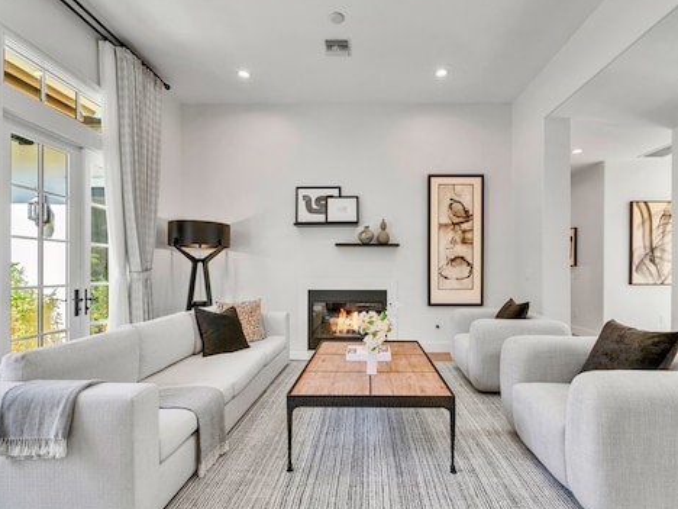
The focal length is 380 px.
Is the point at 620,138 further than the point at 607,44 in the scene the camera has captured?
Yes

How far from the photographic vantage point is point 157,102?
4.28 m

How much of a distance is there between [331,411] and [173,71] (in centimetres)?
380

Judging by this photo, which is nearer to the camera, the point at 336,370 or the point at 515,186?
the point at 336,370

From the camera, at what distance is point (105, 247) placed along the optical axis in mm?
3712

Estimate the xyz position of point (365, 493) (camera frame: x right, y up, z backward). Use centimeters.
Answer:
(14, -116, -179)

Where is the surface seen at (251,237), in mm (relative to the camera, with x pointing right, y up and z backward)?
(-1097, 210, -4953)

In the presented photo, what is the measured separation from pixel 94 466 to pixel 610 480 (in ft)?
6.67

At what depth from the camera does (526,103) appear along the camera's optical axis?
432 centimetres

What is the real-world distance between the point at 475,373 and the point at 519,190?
251cm

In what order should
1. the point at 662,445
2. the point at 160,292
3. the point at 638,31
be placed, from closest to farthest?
1. the point at 662,445
2. the point at 638,31
3. the point at 160,292

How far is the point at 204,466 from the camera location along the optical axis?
2.01 m

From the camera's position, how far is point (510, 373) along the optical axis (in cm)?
232

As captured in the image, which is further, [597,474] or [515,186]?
[515,186]

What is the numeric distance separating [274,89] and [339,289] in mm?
2491

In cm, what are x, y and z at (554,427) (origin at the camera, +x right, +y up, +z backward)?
(104, -83, -174)

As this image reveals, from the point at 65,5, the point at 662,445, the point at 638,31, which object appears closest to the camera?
the point at 662,445

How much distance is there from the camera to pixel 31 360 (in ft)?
5.84

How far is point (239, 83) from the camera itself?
4439mm

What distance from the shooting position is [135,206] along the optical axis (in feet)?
12.6

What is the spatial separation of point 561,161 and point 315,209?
284 cm

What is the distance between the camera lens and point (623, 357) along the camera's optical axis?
1.83m

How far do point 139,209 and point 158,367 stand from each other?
1805 mm
